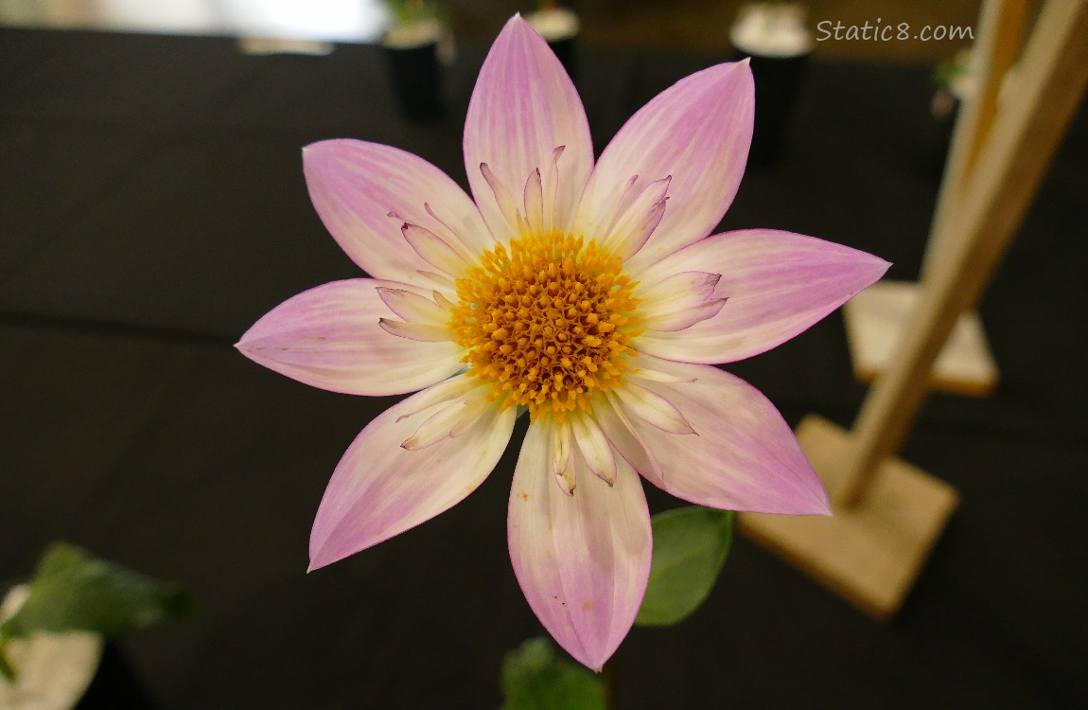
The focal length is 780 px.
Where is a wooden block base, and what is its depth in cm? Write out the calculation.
Position in the image: (860, 530)
Edges: (742, 513), (934, 543)
Size in the image = √((934 - 742)² + (543 - 513)²) = 194 px
True size ≈ 8.2 cm
Distance = focal length × true size / size in the image = 780 × 8.2 / 194 = 33.0 cm
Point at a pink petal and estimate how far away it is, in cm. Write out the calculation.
Position in the image: (579, 551)
Edges: (542, 422), (607, 658)
Size in the image = √((607 - 542)² + (658 - 422)²) = 245 px
True size ≈ 3.5 cm
Distance = focal length × true size / size in the image = 780 × 3.5 / 245 = 11.1 cm
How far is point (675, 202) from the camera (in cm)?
11.3
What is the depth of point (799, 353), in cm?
38.3
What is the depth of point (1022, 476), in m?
0.338
